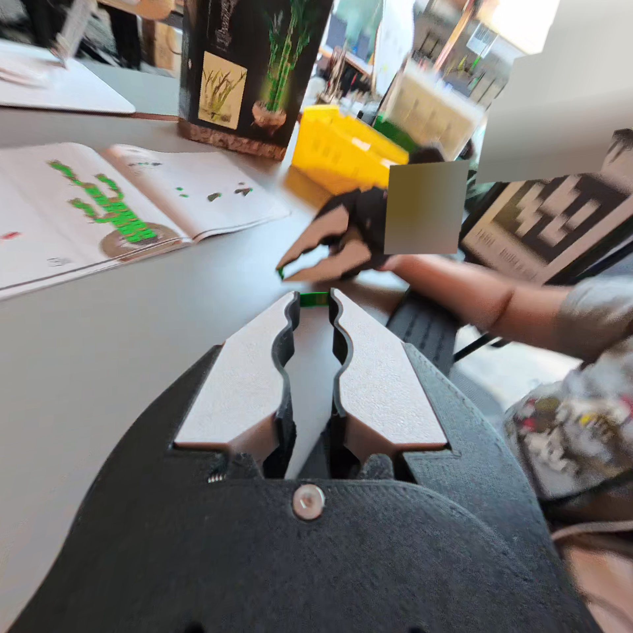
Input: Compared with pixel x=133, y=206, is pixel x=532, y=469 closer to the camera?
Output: yes
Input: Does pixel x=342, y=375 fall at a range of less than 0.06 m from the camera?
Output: no
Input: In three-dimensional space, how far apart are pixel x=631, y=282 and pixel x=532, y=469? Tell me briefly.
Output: Pixel x=631, y=282 and pixel x=532, y=469 are 0.241 m apart.
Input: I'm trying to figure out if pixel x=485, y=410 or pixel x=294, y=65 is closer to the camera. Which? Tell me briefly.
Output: Between pixel x=485, y=410 and pixel x=294, y=65, the one that comes first in depth is pixel x=294, y=65.
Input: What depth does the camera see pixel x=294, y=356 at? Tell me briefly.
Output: Looking through the camera, pixel x=294, y=356 is about 0.270 m away.
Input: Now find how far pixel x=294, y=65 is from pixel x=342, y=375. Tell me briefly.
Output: From pixel x=342, y=375 to pixel x=294, y=65 it is 0.564 m.
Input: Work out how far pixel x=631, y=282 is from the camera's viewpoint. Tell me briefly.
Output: Looking through the camera, pixel x=631, y=282 is about 0.295 m away.
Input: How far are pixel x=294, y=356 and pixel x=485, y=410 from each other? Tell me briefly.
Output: Measured in 3D, the distance from pixel x=294, y=356 to pixel x=485, y=410 is 0.920 m.
